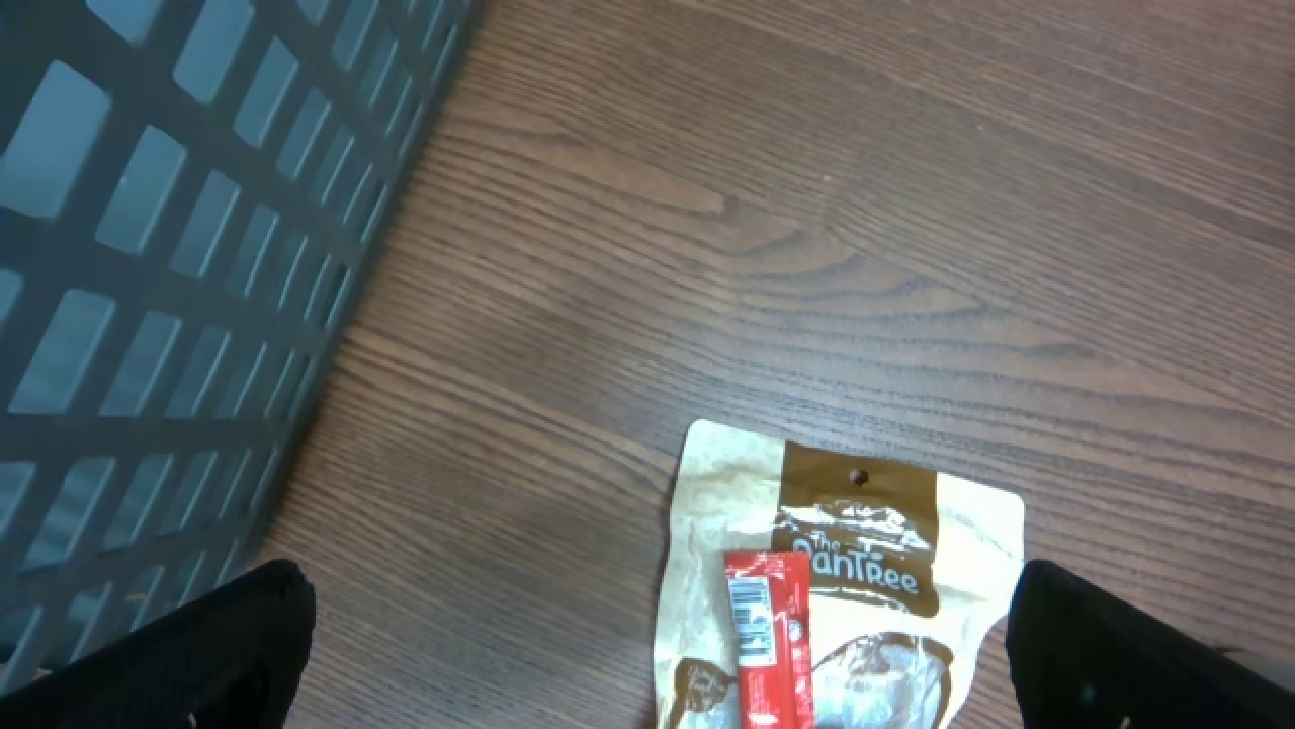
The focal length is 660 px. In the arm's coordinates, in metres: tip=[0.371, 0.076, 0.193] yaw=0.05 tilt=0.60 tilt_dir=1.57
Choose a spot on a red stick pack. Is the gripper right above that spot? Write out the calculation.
Red stick pack: pixel (765, 574)
Where the gripper would land: (630, 508)
Offset right in the picture: about 0.054 m
Offset up in the picture: about -0.024 m
Picture right, in the arm's axes = (cos(yaw), sin(yaw)) = (cos(0.05), sin(0.05)) = (0.999, 0.050)
Picture up, in the arm's axes = (-sin(yaw), cos(yaw)) = (-0.050, 0.999)
Move = offset right * picture right + offset up * picture up = 0.054 * (0.999, 0.050) + (-0.024) * (-0.050, 0.999) = (0.055, -0.021) m
New position = tip + move = (0.371, 0.076) + (0.055, -0.021) = (0.426, 0.055) m
Distance to move = sqrt(0.055^2 + (-0.021)^2) = 0.059 m
Lined up (within 0.02 m)? 0.059 >= 0.02, so no
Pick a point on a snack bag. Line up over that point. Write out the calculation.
Snack bag: pixel (905, 533)
Where the gripper would land: (630, 508)
Offset right in the picture: about 0.116 m
Offset up in the picture: about -0.009 m
Picture right, in the arm's axes = (cos(yaw), sin(yaw)) = (cos(0.05), sin(0.05)) = (0.999, 0.050)
Picture up, in the arm's axes = (-sin(yaw), cos(yaw)) = (-0.050, 0.999)
Move = offset right * picture right + offset up * picture up = 0.116 * (0.999, 0.050) + (-0.009) * (-0.050, 0.999) = (0.116, -0.003) m
New position = tip + move = (0.371, 0.076) + (0.116, -0.003) = (0.487, 0.073) m
Distance to move = sqrt(0.116^2 + (-0.003)^2) = 0.116 m
Already lined up (within 0.02 m)? 0.116 >= 0.02, so no
